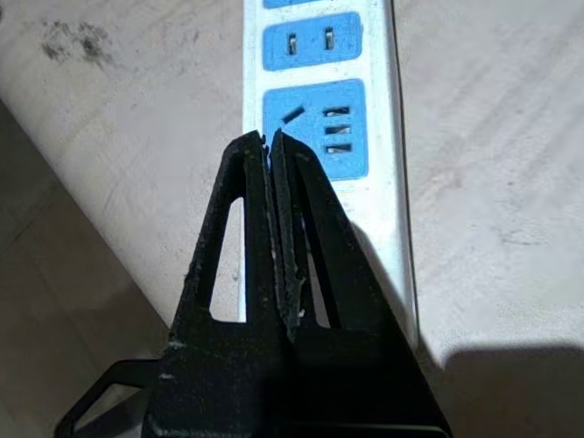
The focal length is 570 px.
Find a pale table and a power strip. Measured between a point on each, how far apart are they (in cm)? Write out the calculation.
Pale table: at (531, 143), depth ≈ 18.4 cm
Power strip: at (323, 73), depth ≈ 18.8 cm
Gap in the image plane ≈ 7.1 cm
Depth gap = 18.8 - 18.4 = 0.4 cm
Total distance = √(gap in the image plane² + depth gap²) = √(7.1² + 0.4²) = 7.1 cm
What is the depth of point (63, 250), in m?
1.180
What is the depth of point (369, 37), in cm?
18.7
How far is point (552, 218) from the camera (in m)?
0.174
